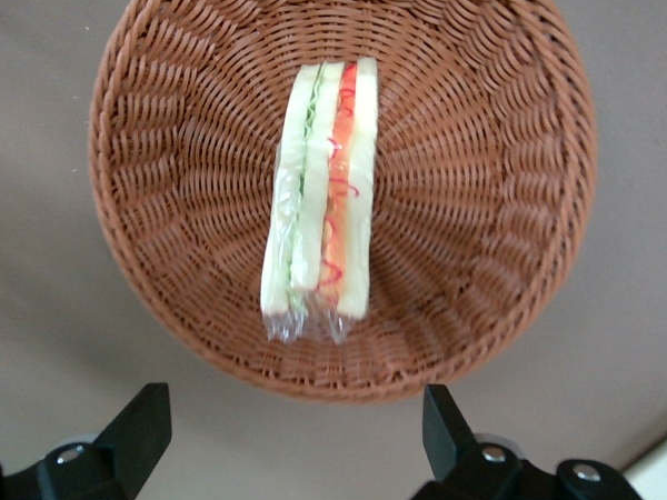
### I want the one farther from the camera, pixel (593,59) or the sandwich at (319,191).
pixel (593,59)

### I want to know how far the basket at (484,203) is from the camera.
roughly 28.1 cm

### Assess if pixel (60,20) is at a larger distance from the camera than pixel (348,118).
yes

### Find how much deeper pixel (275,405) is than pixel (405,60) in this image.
roughly 10.7 cm

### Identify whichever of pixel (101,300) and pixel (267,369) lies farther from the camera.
pixel (101,300)

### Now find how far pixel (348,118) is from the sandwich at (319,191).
roughly 4.3 cm

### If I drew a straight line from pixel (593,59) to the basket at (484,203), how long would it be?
roughly 10.6 cm

